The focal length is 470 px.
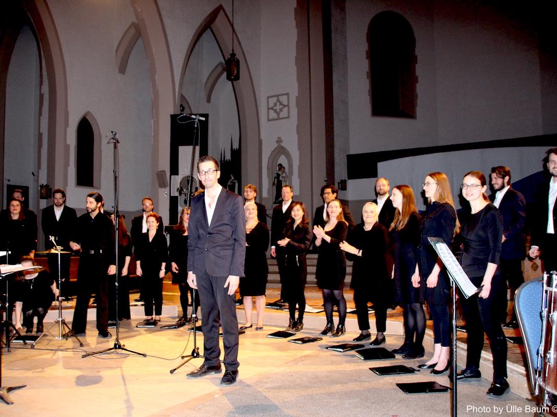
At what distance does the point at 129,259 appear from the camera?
19.1 feet

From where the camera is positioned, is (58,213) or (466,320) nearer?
(466,320)

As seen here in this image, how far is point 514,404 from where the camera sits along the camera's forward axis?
293cm

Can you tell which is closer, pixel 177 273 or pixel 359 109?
pixel 177 273

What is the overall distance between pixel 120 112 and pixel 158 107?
3.18 m

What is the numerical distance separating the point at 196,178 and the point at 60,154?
10.4 ft

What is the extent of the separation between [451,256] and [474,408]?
108cm

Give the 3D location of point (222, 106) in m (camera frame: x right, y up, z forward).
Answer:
(-2.08, 3.83, 17.52)

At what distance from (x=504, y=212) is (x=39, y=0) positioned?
10331 mm

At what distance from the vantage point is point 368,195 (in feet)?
43.1

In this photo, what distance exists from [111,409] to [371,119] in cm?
1249

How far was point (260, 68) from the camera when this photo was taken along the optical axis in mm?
13369

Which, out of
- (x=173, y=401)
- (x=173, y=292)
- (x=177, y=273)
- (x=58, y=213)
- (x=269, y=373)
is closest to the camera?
(x=173, y=401)

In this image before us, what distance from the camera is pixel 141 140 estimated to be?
14625mm

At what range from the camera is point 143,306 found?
6582 mm

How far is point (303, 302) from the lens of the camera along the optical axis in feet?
17.4

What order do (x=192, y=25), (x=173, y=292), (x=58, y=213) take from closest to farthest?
(x=58, y=213)
(x=173, y=292)
(x=192, y=25)

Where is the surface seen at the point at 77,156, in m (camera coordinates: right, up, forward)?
(-5.25, 1.37, 12.20)

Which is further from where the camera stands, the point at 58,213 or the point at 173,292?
the point at 173,292

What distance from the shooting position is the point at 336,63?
13.8 m

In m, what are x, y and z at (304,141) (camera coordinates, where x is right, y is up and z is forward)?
(0.70, 1.80, 12.62)

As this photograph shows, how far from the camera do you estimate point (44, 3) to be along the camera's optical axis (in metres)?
10.3

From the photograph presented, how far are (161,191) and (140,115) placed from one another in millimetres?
4715
